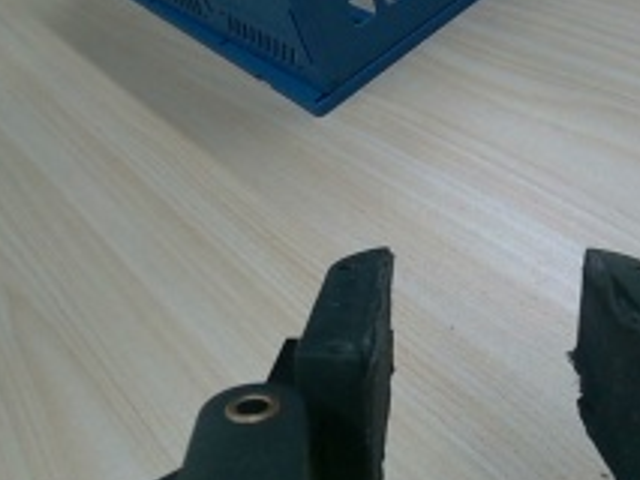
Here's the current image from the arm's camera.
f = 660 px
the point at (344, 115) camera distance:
27 cm
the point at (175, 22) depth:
36 cm
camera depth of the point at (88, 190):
30 cm
